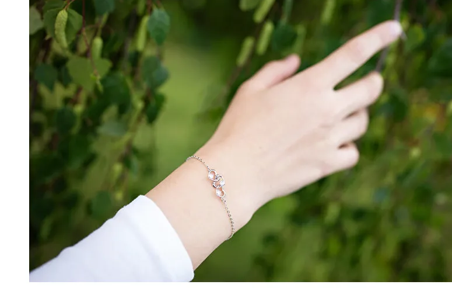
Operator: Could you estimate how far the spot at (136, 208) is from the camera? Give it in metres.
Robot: 0.280
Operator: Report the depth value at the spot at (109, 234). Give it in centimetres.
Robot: 27.2
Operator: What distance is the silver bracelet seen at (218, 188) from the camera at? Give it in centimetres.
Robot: 30.2
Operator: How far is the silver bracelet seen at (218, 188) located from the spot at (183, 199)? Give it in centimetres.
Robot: 2.6
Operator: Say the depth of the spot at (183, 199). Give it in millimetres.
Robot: 291
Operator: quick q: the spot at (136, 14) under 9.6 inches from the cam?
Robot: nope
